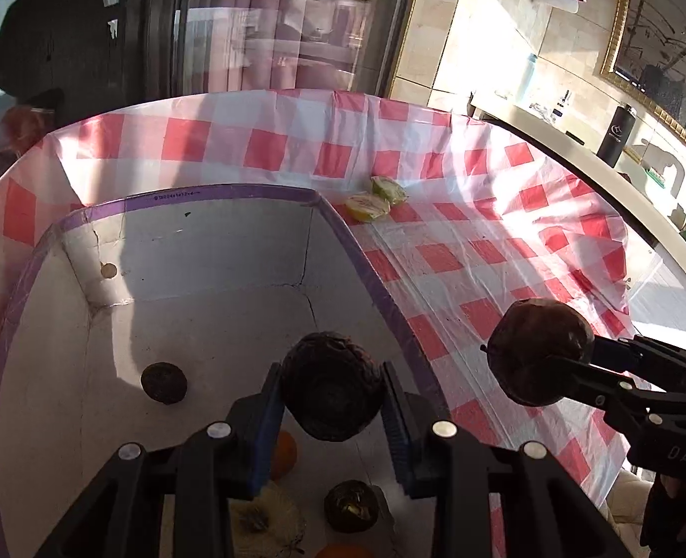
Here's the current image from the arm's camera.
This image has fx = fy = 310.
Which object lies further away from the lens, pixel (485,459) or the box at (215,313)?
The box at (215,313).
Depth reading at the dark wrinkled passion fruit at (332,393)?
Approx. 10.2 centimeters.
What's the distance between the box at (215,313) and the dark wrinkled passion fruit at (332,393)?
Approx. 21.8 centimeters.
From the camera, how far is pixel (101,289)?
Approx. 23.9 centimeters.
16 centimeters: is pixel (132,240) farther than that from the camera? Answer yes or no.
Yes.
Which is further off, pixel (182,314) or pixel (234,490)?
Pixel (182,314).
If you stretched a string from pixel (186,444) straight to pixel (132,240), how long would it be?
Approx. 23.3 centimeters.
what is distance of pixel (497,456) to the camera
Approx. 6.9 centimeters.
